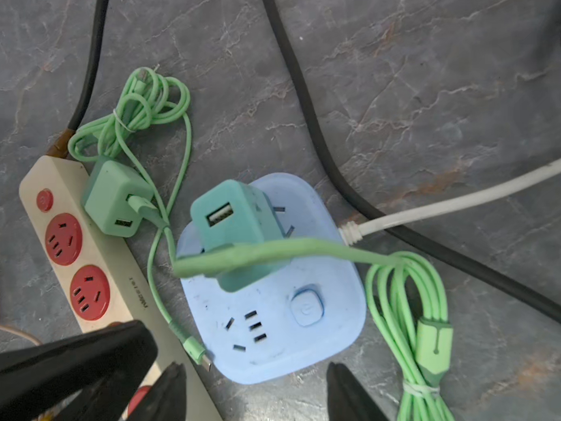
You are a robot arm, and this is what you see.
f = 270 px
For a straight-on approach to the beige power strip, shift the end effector 6.2 inches left and 0.8 inches up.
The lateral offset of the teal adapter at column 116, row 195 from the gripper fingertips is 3.7 inches left.
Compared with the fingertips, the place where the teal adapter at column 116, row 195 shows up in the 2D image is higher.
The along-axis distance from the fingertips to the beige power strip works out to 5.5 inches.
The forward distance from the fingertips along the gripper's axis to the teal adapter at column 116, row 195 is 4.3 inches.
